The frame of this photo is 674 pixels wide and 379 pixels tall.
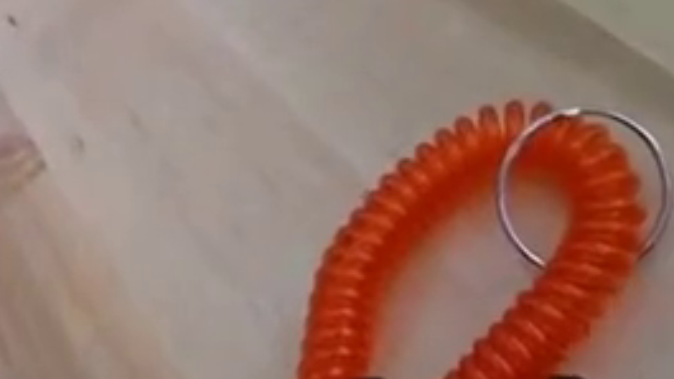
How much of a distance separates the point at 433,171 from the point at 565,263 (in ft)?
0.082

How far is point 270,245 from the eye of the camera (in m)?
0.133

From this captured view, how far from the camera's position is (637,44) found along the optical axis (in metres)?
0.125

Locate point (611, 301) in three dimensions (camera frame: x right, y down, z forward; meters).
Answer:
(0.036, 0.015, 0.105)

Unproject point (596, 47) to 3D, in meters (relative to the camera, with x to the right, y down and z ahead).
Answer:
(0.040, -0.022, 0.128)

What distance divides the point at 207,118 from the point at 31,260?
0.133 feet

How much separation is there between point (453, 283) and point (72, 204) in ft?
0.253

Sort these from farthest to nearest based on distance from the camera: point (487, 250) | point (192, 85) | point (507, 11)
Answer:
point (192, 85) > point (507, 11) > point (487, 250)

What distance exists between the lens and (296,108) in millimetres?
146

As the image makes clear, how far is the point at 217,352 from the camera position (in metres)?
0.127

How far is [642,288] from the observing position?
0.105m

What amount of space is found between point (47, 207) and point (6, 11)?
2.37 inches

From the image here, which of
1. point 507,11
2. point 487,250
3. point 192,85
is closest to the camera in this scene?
point 487,250

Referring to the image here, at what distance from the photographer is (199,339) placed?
12.9 centimetres

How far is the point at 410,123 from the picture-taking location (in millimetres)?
134

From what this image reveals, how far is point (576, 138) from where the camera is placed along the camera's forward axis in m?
0.115

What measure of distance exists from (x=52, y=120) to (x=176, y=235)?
0.045 metres

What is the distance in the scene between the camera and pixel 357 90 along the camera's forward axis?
142mm

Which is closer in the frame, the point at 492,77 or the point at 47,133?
the point at 492,77

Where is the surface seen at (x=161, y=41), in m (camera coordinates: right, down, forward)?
(-0.034, -0.028, 0.169)

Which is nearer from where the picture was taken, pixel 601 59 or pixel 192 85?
pixel 601 59

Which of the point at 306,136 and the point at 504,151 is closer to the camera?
the point at 504,151
